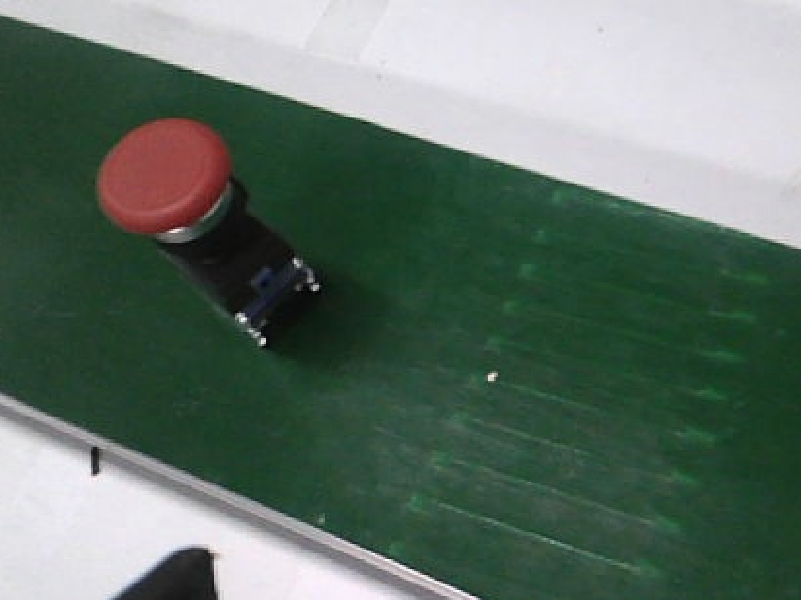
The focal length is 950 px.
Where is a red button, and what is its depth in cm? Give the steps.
Pixel: (166, 173)
Endpoints: (117, 223), (211, 130)
Size in pixels = sqrt((211 - 117)^2 + (223 - 130)^2) = 132 px
Actual size: about 3.5 cm
Depth = focal length * actual size / size in pixels = 950 * 3.5 / 132 = 25.2 cm
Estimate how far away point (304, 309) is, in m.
0.32
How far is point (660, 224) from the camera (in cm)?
32.2
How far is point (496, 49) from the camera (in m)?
0.46
